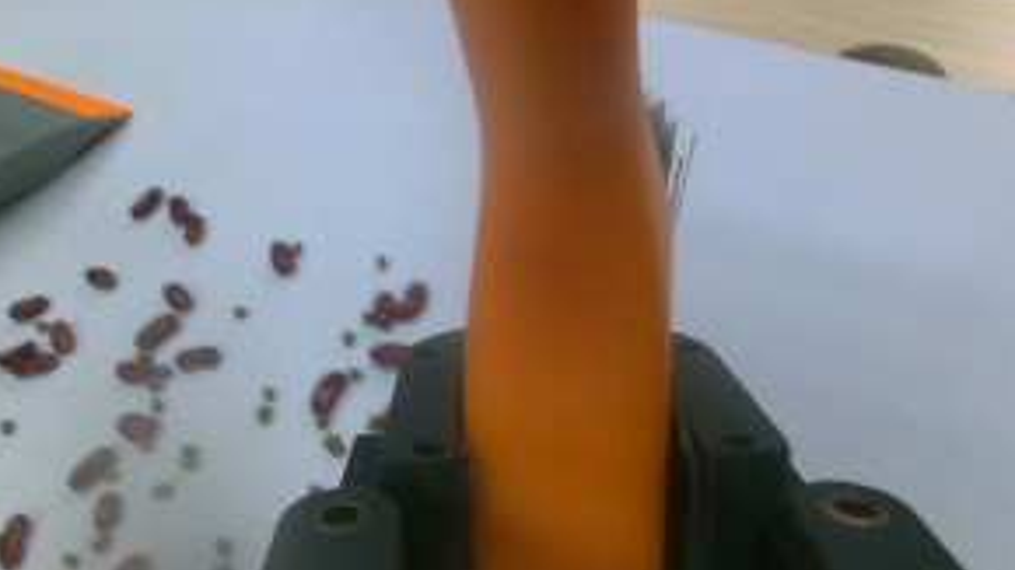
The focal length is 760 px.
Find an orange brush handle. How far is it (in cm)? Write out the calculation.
Position in the image: (568, 309)
Edge pixels: (467, 349), (666, 340)
Span in the image = √((666 − 467)² + (349 − 340)²) = 199 px
Physical span ≈ 2.2 cm
Depth = focal length × physical span ÷ span in the image = 760 × 2.2 ÷ 199 = 8.4 cm
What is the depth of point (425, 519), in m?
0.077
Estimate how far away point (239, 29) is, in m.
0.386
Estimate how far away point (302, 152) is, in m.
0.325
